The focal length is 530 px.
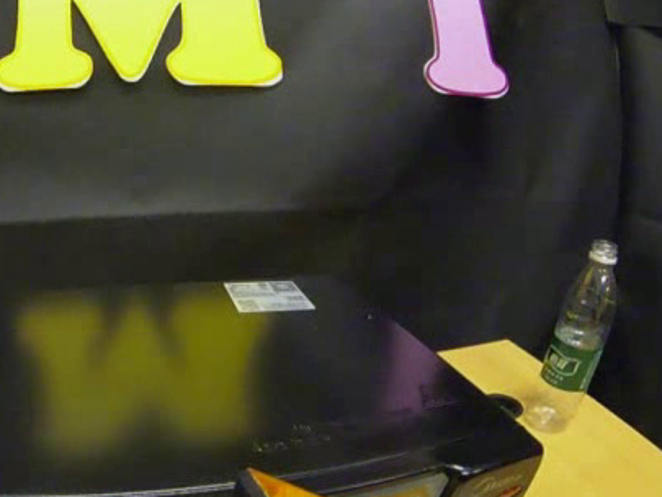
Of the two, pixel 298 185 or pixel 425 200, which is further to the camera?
pixel 425 200

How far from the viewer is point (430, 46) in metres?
0.667

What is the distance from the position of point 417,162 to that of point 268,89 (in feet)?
0.742

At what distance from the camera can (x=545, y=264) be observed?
32.99 inches

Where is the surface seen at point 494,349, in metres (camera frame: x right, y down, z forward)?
(0.223, 0.139, 0.656)

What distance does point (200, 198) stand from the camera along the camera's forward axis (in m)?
0.557

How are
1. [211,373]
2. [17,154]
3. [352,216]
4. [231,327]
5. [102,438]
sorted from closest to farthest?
[102,438]
[211,373]
[231,327]
[17,154]
[352,216]

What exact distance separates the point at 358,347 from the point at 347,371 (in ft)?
0.078

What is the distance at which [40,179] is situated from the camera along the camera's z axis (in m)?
0.471

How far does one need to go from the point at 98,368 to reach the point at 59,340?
0.104 ft

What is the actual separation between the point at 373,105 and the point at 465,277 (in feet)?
1.018

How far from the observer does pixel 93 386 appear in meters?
0.175

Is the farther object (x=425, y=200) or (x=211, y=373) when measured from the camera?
(x=425, y=200)

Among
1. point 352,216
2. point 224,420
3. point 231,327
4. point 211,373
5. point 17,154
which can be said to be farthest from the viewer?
point 352,216

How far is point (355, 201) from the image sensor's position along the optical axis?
651 mm

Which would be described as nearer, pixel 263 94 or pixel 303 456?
pixel 303 456

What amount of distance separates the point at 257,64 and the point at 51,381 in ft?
1.619

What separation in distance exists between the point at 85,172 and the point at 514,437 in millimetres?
480

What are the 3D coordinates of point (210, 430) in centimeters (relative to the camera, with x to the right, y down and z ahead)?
(-3.8, 7.0, 16.3)

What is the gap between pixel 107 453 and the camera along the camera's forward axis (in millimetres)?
141

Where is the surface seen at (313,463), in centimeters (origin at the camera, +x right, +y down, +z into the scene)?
(-0.1, 7.7, 15.6)

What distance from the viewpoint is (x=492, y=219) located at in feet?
2.508

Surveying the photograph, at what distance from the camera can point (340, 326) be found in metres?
0.257
